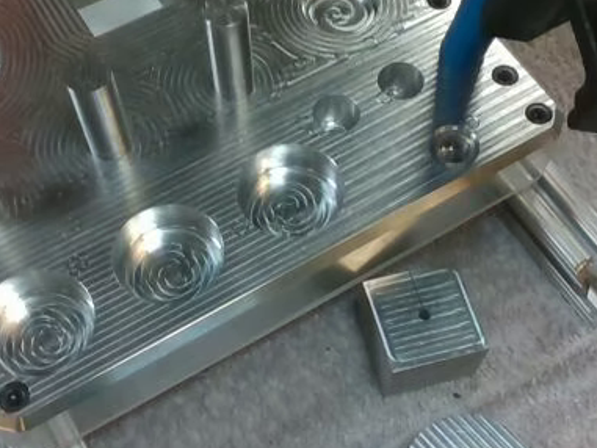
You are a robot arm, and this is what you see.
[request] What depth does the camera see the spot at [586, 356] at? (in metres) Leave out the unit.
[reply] 0.386
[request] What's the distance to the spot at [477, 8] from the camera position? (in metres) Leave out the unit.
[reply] 0.354
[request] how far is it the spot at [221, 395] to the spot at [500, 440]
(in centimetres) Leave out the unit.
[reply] 11.1
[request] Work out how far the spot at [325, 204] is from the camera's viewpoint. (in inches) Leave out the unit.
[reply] 14.2
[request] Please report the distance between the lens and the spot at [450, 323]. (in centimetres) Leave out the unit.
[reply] 36.5
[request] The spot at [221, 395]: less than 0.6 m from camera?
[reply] Yes.
